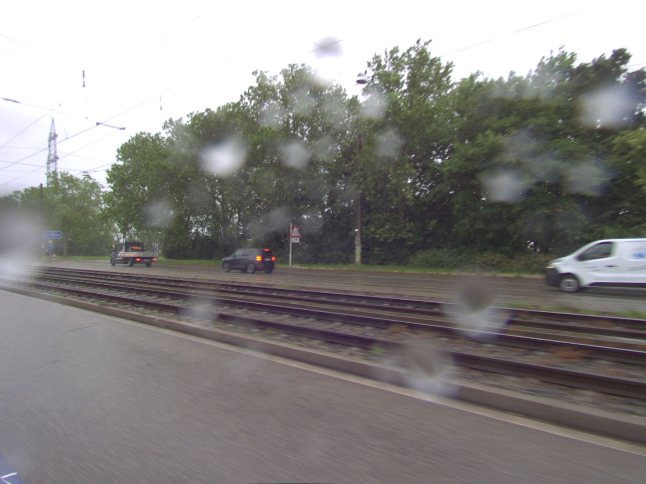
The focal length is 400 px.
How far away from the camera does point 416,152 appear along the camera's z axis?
1216 inches

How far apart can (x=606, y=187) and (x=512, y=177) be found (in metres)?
4.09

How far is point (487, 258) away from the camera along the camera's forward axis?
24.1 metres

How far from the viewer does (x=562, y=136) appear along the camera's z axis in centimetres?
2256

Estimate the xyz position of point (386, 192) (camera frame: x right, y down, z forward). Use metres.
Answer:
(4.63, -3.53, 29.79)

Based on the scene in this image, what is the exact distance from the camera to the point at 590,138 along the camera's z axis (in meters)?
22.7

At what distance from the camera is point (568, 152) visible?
21229mm

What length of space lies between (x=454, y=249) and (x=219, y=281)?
644 inches

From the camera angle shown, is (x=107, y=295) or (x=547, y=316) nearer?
(x=547, y=316)

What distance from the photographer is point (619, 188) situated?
67.1 feet

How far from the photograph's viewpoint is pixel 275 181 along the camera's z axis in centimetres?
3162

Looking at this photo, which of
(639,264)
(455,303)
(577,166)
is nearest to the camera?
(455,303)

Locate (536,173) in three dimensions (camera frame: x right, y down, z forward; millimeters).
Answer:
(10959, -3460, 21620)

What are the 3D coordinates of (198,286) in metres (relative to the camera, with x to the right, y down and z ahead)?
(-4.18, 1.46, 13.20)

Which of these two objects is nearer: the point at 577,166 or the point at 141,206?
the point at 577,166

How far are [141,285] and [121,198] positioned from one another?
132 ft

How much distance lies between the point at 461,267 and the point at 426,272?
214 centimetres

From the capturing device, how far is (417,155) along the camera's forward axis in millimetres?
28720

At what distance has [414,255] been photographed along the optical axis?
91.3 ft

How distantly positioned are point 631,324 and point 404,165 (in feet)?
68.4

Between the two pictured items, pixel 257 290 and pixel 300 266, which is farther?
pixel 300 266

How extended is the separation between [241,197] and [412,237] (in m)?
15.4

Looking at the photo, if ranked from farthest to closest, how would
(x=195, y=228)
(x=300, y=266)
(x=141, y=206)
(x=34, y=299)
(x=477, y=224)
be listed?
1. (x=195, y=228)
2. (x=141, y=206)
3. (x=300, y=266)
4. (x=477, y=224)
5. (x=34, y=299)
